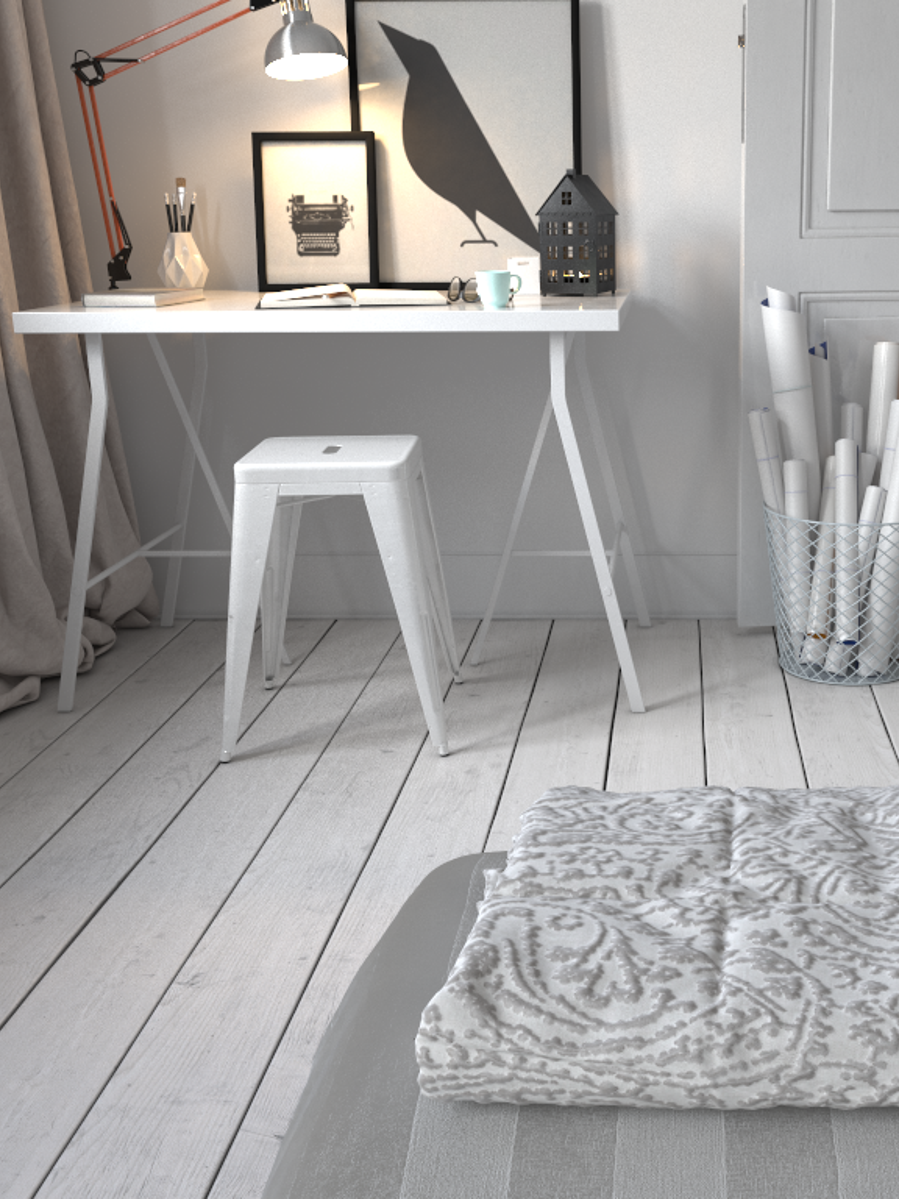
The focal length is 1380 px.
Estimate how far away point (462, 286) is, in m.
2.667
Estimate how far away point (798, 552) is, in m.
2.877
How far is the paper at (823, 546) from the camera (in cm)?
291.6
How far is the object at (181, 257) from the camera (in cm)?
302.8
